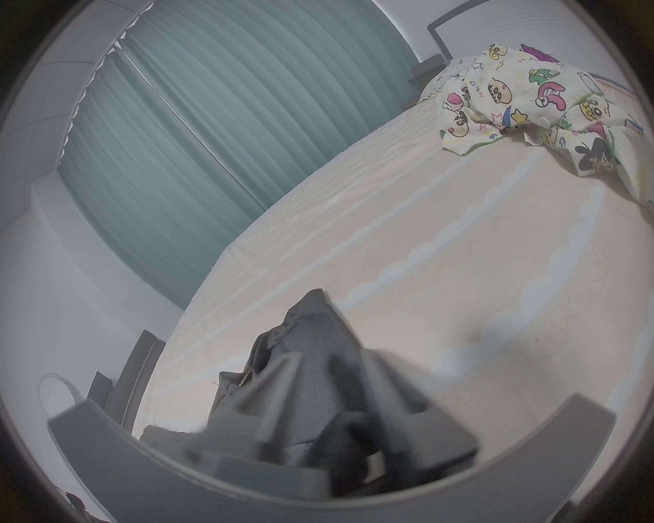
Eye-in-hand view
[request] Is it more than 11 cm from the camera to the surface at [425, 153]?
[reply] Yes.
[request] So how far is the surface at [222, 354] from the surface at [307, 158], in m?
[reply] Best guess: 1.280 m.
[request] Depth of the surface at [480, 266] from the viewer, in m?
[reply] It's 0.088 m away.
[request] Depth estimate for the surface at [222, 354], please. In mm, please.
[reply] 197 mm.
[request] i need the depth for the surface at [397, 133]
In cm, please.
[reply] I'd say 45.7 cm.
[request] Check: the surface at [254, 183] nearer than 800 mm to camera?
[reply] No.
